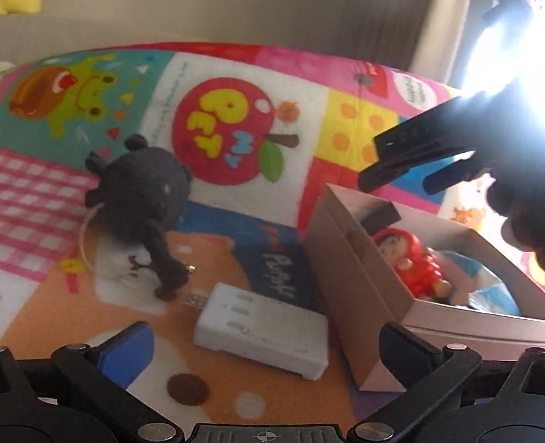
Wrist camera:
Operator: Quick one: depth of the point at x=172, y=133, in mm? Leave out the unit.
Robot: 390
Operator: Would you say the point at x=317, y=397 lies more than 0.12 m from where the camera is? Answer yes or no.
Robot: yes
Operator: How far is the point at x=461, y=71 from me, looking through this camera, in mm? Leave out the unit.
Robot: 809
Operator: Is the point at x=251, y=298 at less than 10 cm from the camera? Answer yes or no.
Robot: no
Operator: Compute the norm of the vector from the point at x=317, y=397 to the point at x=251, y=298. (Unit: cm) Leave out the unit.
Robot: 7.5
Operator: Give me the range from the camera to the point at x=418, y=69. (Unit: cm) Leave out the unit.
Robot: 66.5
